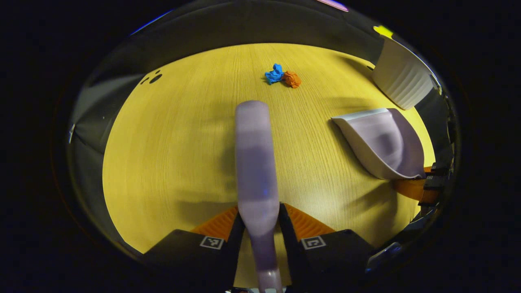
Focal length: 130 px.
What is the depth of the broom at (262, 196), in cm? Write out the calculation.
Real size ~ 3.7 cm
Endpoints: (237, 198), (278, 196)
Apparent size = sqrt((278 - 237)**2 + (198 - 196)**2) = 41 px
Distance from the camera = focal length * real size / apparent size = 130 * 3.7 / 41 = 11.7 cm
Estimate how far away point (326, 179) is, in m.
0.154
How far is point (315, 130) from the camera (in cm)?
17.9
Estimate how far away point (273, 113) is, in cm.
19.0
